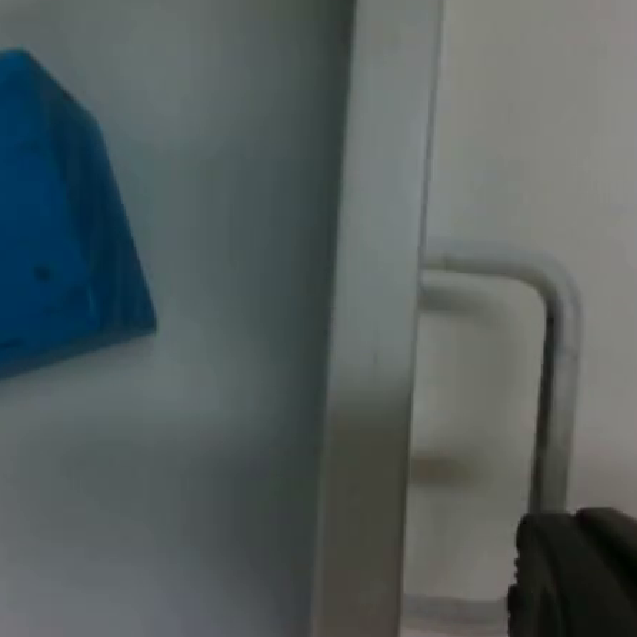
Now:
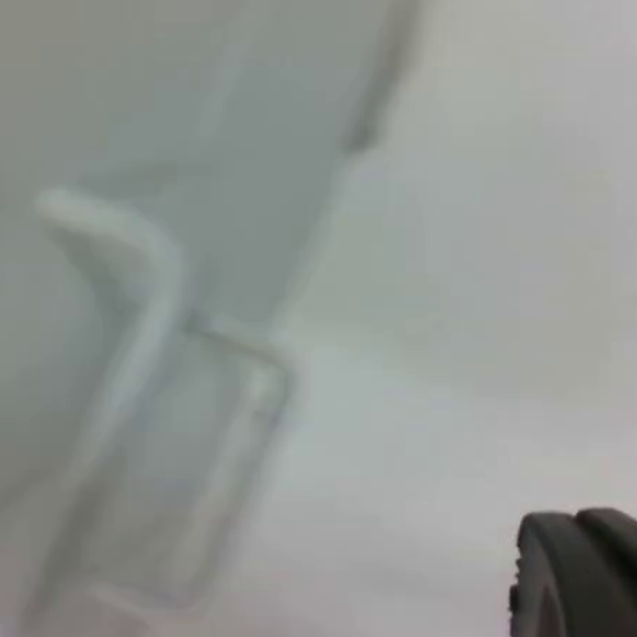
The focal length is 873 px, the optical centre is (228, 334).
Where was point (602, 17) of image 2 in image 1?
out of view
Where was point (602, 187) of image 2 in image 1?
out of view
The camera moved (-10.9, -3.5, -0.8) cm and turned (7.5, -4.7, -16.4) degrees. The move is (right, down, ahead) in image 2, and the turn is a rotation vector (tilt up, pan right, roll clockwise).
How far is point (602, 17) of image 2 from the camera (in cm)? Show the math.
In image 1: out of view, so can't triangulate
Depth by eye ≈ 24.5 cm
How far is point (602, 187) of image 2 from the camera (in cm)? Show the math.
In image 1: out of view, so can't triangulate
Depth by eye ≈ 23.7 cm
